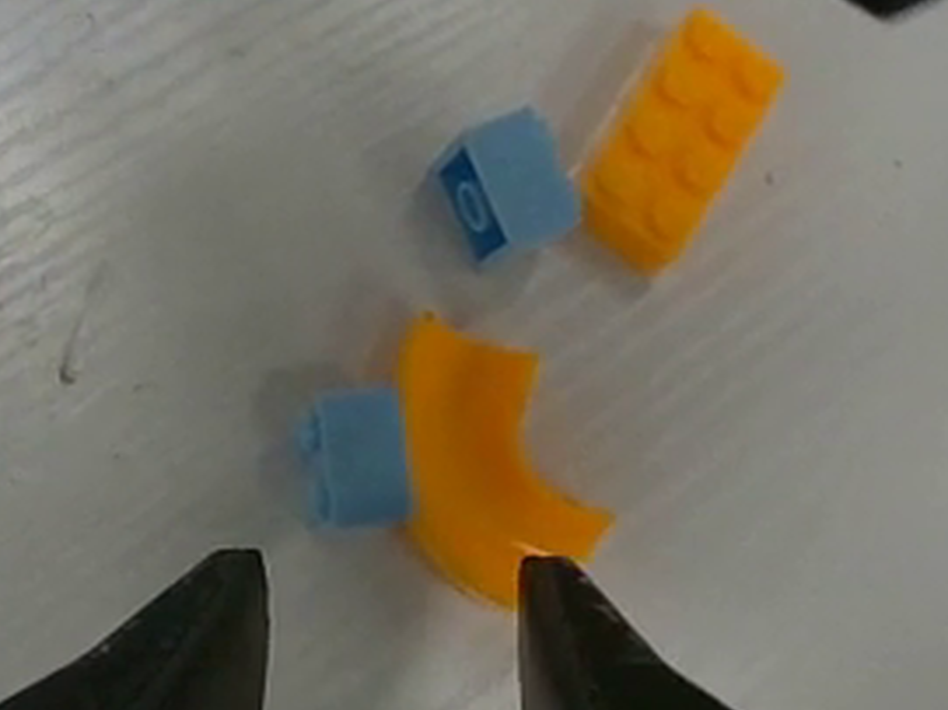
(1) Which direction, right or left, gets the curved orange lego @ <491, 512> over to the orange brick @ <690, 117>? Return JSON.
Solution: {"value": "right"}
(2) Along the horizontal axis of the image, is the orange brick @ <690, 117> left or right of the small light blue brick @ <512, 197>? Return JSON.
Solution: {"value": "right"}
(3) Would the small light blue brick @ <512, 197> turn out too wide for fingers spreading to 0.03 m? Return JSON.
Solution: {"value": false}
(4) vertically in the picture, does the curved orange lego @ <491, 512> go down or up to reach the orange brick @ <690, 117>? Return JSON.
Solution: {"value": "up"}
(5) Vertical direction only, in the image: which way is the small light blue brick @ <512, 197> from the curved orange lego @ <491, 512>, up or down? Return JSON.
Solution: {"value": "up"}
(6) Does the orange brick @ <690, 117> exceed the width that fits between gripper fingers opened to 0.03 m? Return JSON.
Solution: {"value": false}
